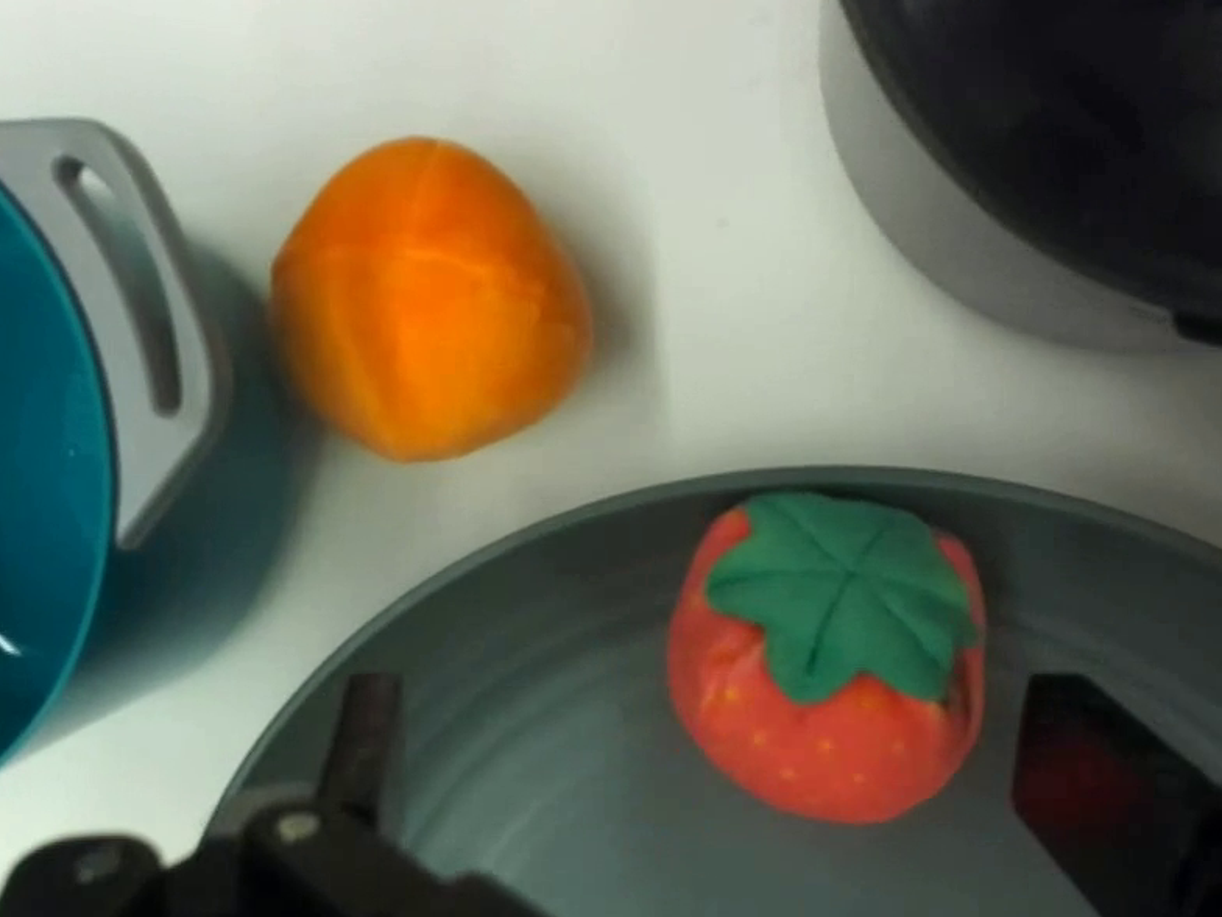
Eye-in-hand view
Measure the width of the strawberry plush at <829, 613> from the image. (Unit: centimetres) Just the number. 4.6
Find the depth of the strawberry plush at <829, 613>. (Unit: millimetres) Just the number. 167
